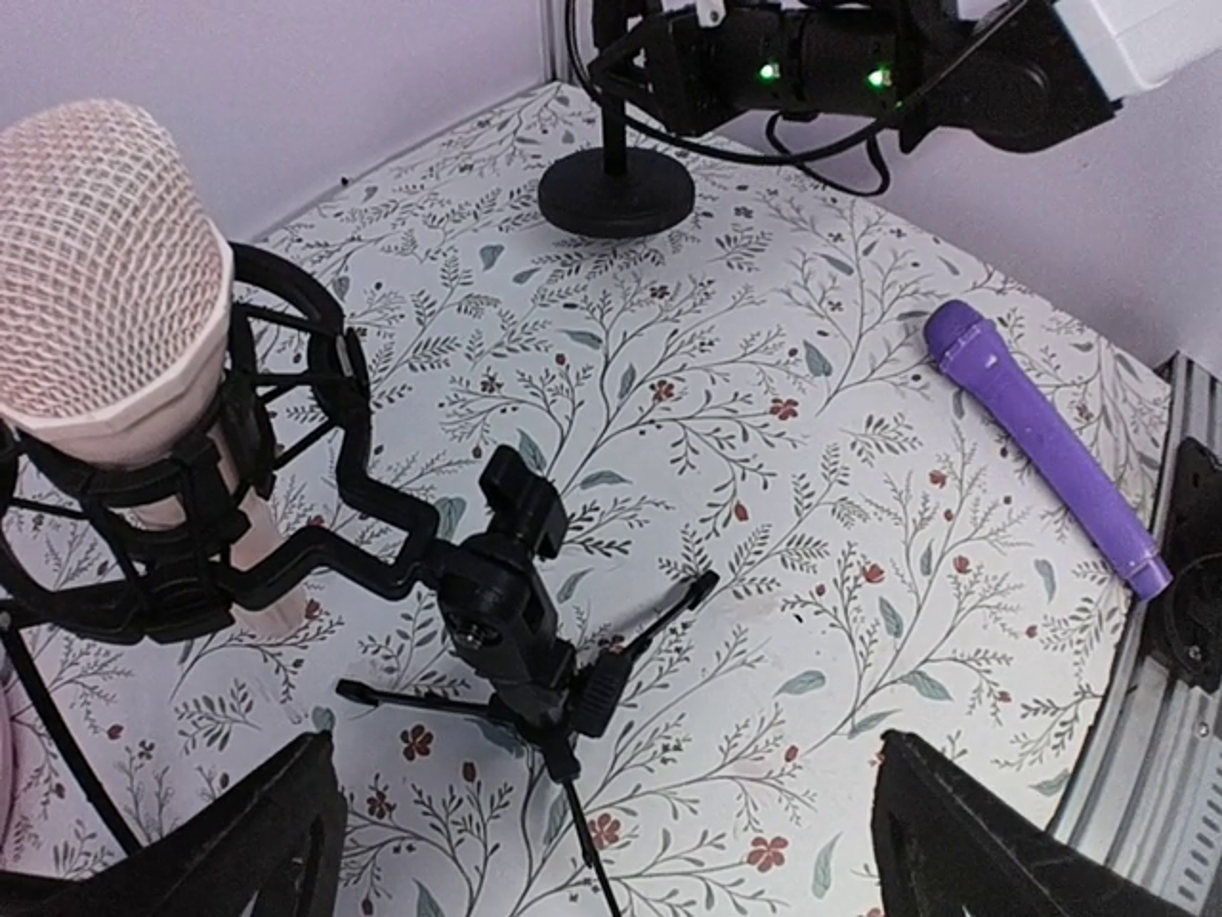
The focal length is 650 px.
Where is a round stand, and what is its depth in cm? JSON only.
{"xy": [652, 199], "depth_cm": 42.2}
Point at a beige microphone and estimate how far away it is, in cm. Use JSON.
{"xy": [117, 266], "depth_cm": 6.7}
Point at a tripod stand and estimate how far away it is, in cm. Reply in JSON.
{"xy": [499, 612], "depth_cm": 11.4}
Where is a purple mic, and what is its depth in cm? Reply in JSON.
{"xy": [969, 352], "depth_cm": 36.6}
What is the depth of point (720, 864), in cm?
24.3
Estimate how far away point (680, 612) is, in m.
0.308
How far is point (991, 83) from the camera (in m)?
0.200
